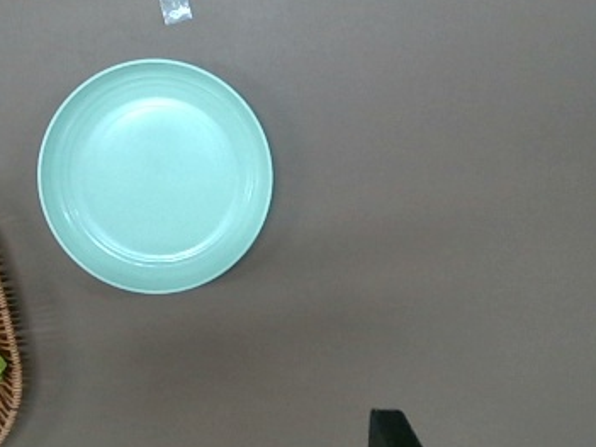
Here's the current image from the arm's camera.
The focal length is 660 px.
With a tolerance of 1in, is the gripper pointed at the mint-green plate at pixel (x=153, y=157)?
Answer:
No.
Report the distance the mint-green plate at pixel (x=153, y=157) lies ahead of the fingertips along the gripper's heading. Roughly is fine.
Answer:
Roughly 41cm.
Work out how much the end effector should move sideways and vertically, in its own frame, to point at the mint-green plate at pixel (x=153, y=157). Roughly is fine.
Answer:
Left 5cm and up 4cm.
